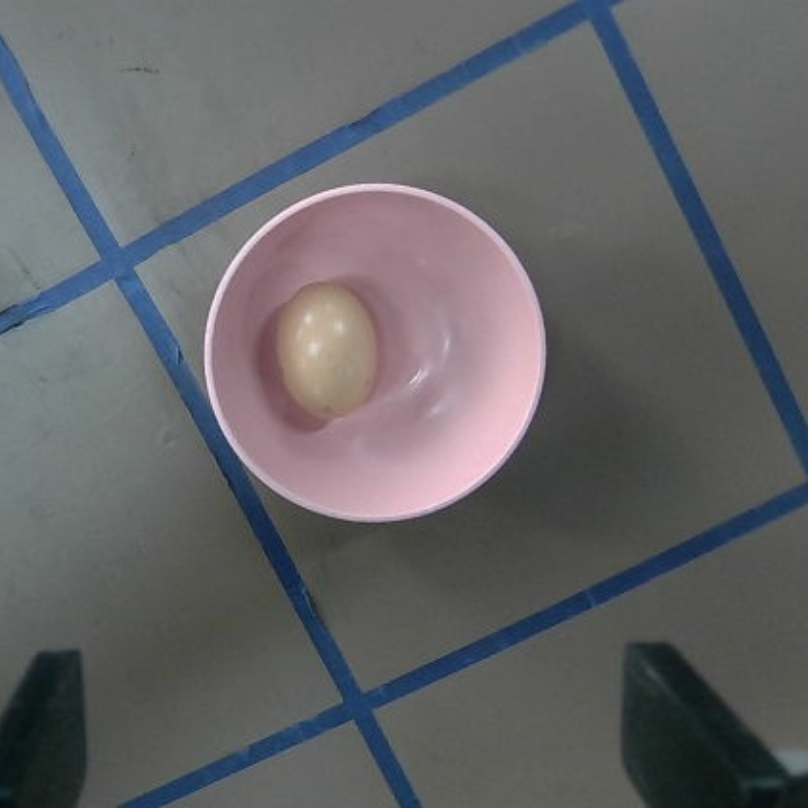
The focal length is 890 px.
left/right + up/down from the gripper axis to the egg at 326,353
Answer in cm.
right: 0.8 cm / up: 3.5 cm
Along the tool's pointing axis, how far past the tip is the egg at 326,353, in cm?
21.3 cm
